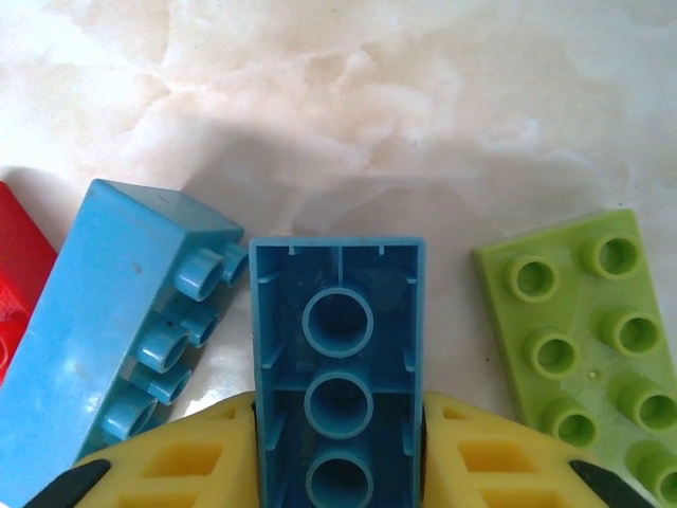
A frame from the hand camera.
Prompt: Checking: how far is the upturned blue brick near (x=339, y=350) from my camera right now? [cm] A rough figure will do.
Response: Roughly 8 cm from the viewpoint.

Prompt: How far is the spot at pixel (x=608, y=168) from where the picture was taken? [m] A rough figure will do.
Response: Somewhere near 0.09 m.

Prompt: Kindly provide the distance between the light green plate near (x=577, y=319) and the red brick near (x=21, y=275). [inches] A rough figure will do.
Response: They're about 5 in apart.

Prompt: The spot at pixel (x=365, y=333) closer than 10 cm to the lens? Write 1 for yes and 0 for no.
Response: 1

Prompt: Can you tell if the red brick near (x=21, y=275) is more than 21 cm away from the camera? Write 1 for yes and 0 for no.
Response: 0

